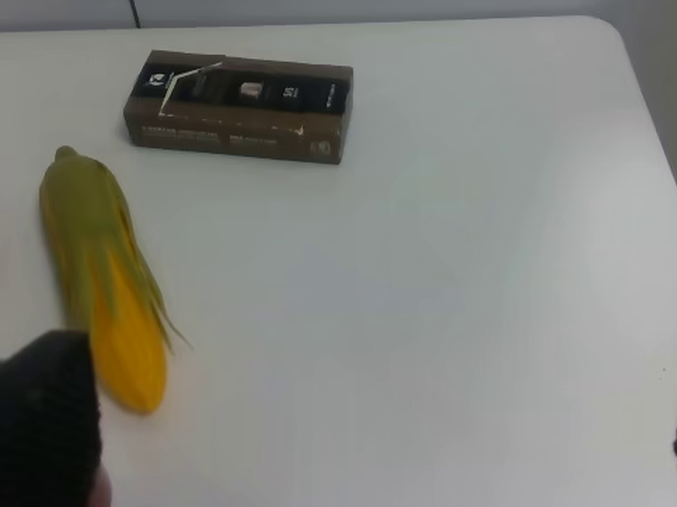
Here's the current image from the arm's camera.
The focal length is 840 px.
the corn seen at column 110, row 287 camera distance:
47.3cm
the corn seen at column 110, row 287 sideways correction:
15.0cm left
